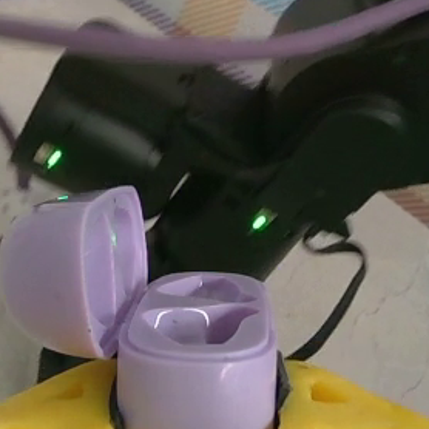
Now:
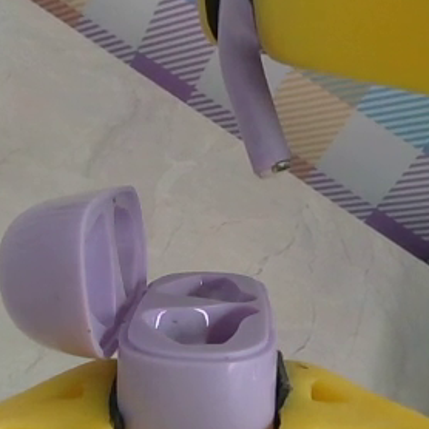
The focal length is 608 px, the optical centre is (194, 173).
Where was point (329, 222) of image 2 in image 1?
out of view
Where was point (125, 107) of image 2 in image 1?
hidden
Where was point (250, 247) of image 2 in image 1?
[369, 287]
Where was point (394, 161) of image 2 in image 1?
out of view
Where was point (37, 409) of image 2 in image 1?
on the gripper
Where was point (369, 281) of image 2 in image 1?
out of view
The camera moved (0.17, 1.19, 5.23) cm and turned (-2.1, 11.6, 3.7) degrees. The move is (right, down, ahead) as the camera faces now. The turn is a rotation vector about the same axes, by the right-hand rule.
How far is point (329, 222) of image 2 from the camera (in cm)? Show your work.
In image 1: out of view, so can't triangulate
Depth ≈ 62.2 cm
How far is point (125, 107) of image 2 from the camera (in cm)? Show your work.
In image 1: hidden, so can't triangulate
Depth ≈ 61.8 cm
